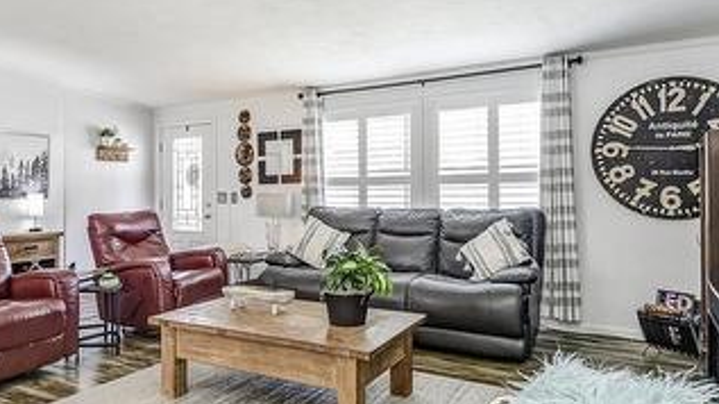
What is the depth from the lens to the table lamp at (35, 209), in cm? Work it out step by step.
Opposite edges: (35, 193), (35, 231)
Actual size parallel to the image plane ≈ 38.5 cm
Apparent size = 231 − 193 = 38 px
Focal length ≈ 530 px
Distance = focal length × actual size / apparent size = 530 × 38.5 / 38 = 537.0 cm
